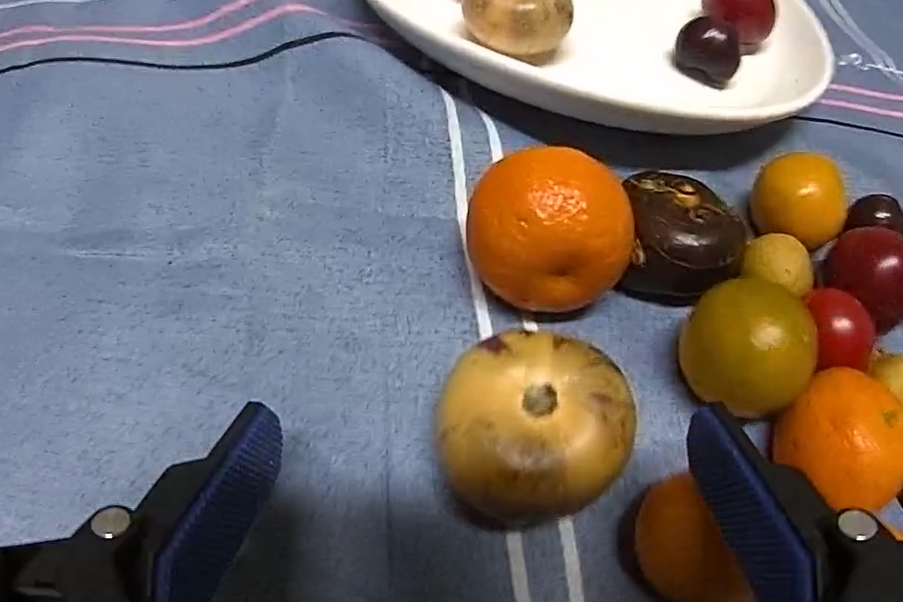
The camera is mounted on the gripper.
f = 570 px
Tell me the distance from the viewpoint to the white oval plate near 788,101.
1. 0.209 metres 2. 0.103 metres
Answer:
1
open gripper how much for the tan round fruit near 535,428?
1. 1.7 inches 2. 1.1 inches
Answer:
1
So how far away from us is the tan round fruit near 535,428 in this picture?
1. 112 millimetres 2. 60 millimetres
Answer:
1
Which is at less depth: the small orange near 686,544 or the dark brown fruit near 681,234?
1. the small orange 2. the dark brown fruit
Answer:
1
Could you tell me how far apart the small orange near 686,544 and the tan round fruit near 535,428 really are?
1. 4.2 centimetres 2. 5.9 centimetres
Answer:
1
